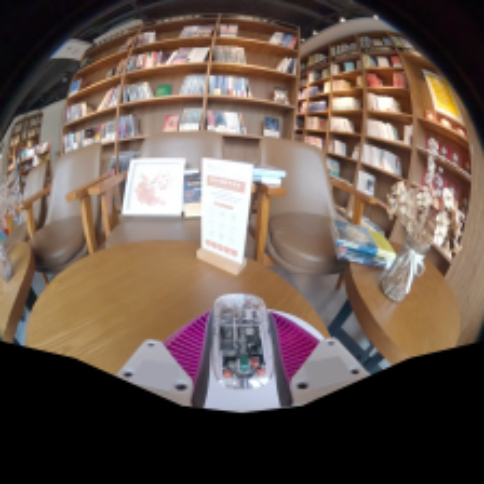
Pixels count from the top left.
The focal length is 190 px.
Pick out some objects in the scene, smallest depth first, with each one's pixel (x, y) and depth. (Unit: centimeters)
1. white menu sign: [225, 202]; 34.2 cm
2. stack of books: [359, 245]; 46.0 cm
3. stack of books: [271, 176]; 66.0 cm
4. brown leather chair: [301, 236]; 78.8 cm
5. white framed picture: [154, 186]; 81.6 cm
6. book: [191, 178]; 84.3 cm
7. book: [165, 89]; 130.6 cm
8. book: [171, 122]; 157.6 cm
9. book: [271, 124]; 166.4 cm
10. book: [366, 182]; 193.7 cm

